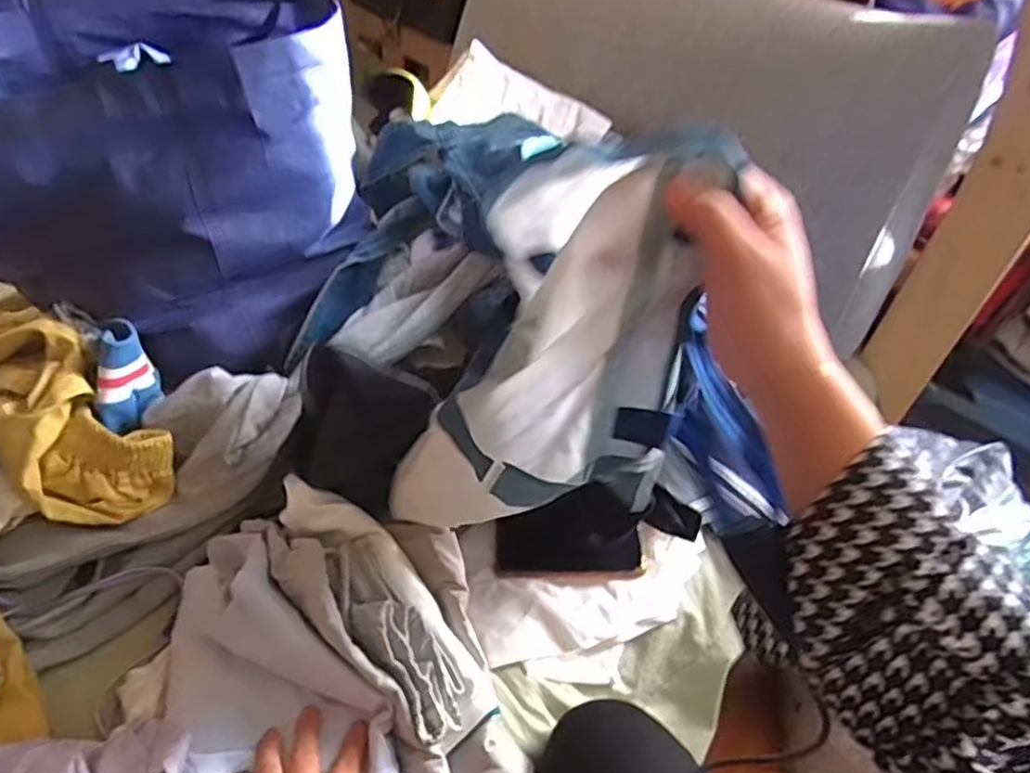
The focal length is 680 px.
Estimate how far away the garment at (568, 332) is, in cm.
43.4
